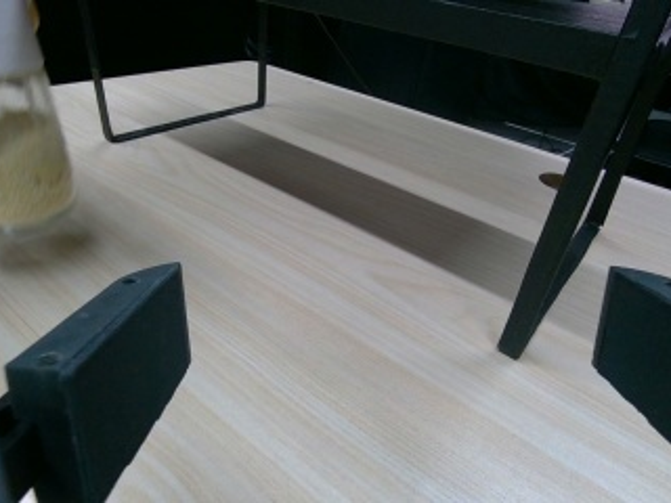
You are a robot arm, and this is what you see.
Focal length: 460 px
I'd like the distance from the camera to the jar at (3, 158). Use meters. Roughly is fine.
0.29 m

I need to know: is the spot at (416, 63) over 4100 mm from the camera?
no

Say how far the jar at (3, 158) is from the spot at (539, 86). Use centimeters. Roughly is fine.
255 cm

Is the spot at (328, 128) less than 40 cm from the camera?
no

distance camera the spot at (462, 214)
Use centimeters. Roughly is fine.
50 cm

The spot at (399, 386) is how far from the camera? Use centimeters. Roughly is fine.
29 cm

